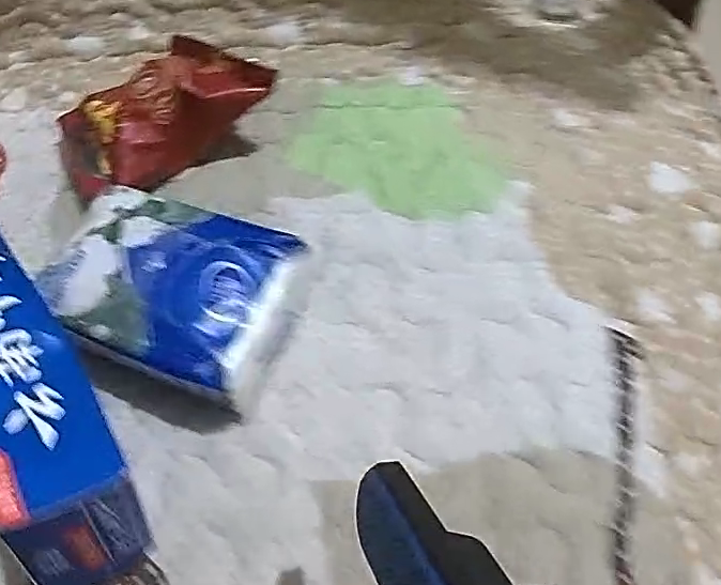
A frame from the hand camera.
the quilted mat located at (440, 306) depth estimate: 215mm.
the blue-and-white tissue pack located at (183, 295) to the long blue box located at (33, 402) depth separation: 41mm.
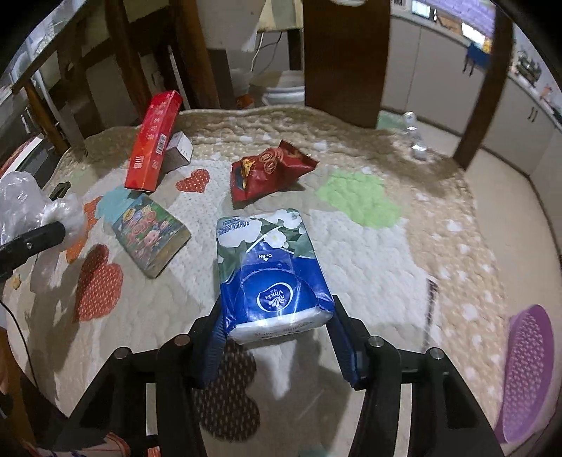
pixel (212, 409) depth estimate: 115mm.
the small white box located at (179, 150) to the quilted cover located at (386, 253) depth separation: 64mm.
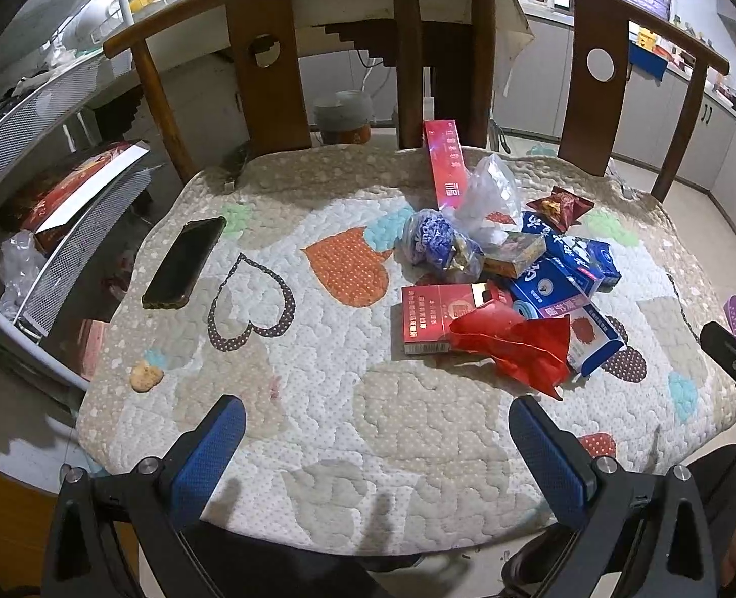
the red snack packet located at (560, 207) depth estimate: 327mm.
